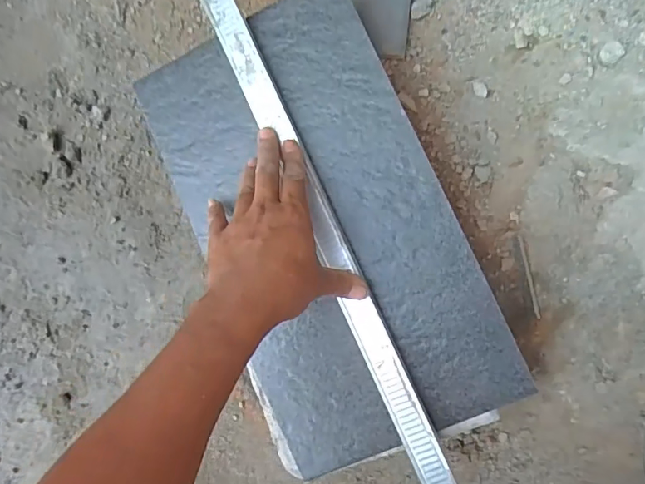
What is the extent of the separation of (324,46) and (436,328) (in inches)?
10.41

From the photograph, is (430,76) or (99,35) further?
(99,35)

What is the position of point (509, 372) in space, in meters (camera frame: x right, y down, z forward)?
(0.154, 0.108, 0.402)

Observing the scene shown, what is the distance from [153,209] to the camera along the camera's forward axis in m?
0.573

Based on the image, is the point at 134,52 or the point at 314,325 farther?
the point at 134,52

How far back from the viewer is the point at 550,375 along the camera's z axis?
0.476 meters

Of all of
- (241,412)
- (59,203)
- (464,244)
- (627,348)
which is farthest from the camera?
(59,203)

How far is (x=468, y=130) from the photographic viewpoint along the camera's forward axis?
0.478 metres

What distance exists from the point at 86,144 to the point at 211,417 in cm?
43.8

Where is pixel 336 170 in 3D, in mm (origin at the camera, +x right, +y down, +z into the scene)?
(12, -63, 425)

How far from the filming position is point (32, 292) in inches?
23.93

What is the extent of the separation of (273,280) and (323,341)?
0.428 feet

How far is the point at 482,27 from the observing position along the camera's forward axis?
46.7 cm

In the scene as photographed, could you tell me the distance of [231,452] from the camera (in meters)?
0.546

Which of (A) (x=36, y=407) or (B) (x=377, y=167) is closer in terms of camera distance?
(B) (x=377, y=167)

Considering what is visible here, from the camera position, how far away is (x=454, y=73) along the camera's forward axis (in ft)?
1.569

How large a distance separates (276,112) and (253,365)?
226 millimetres

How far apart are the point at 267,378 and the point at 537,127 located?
346 millimetres

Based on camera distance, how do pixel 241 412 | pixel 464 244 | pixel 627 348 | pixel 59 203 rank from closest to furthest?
1. pixel 464 244
2. pixel 627 348
3. pixel 241 412
4. pixel 59 203

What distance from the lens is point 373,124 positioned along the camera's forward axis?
1.378 ft

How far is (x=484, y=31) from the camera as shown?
46.7 centimetres

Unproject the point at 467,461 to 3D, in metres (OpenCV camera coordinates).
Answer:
(0.148, 0.224, 0.498)

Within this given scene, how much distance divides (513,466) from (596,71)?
38.5 cm
